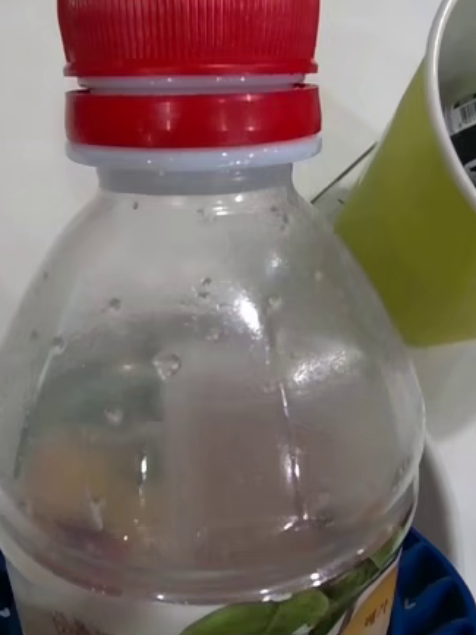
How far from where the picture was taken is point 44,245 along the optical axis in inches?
17.66

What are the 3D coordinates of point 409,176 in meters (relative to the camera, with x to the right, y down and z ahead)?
(0.088, -0.072, 0.300)

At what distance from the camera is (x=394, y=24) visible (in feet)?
1.775

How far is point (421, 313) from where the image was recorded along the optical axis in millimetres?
393

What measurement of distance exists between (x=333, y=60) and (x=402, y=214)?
262mm

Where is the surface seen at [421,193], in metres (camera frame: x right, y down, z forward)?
(0.092, -0.063, 0.296)

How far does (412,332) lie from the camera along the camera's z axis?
44.2cm

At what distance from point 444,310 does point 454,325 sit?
0.073 ft

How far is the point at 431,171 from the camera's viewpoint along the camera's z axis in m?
0.280

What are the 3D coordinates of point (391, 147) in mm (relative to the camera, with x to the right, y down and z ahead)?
(83, -93, 318)

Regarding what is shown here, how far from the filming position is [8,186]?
45.4 centimetres

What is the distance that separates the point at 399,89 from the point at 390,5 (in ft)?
0.299

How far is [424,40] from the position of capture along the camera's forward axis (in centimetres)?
54.1

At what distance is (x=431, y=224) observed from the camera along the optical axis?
0.302 m

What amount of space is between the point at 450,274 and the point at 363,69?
0.931 feet

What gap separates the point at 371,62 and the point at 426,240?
11.21 inches

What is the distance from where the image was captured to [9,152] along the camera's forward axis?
460 mm

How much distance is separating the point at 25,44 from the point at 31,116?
6.7 centimetres
